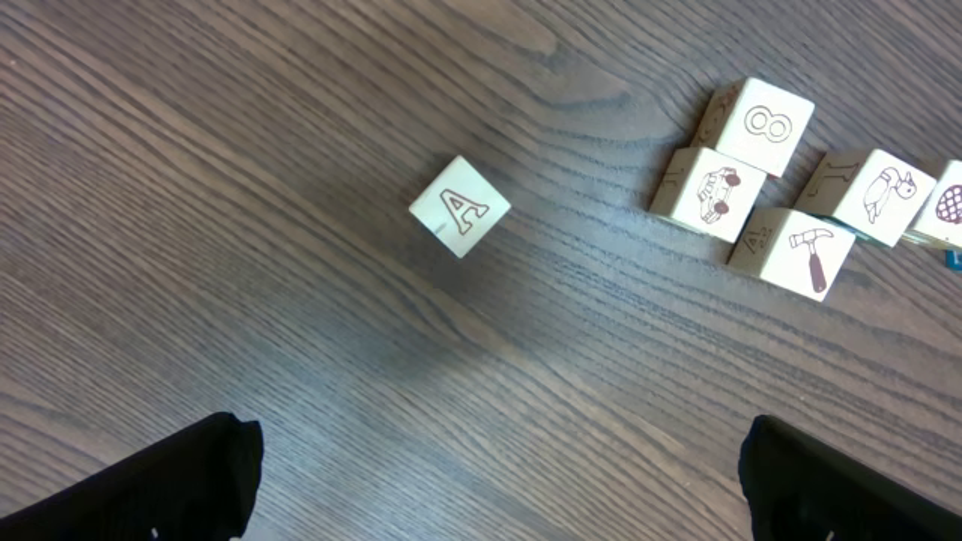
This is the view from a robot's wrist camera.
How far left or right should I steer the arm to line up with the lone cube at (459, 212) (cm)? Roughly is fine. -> left 1
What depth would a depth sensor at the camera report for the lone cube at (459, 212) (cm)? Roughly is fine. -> 19
